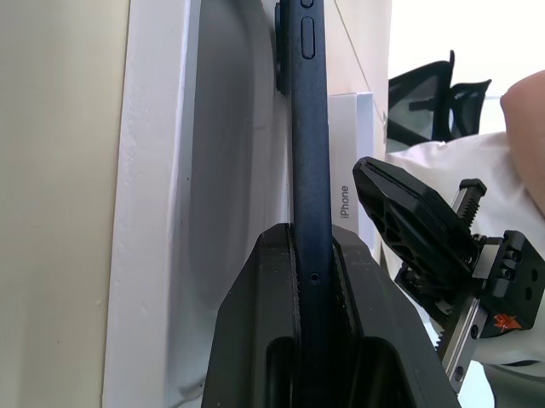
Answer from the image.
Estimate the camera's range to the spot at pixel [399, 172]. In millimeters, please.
144 millimeters
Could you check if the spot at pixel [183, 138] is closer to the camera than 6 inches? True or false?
true
